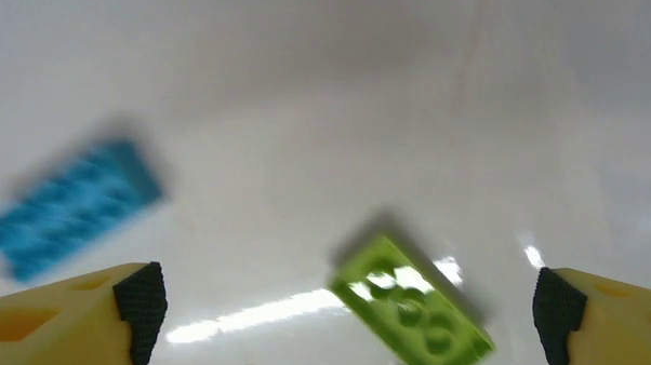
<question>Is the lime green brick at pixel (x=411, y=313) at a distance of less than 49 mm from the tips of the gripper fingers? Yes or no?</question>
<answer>no</answer>
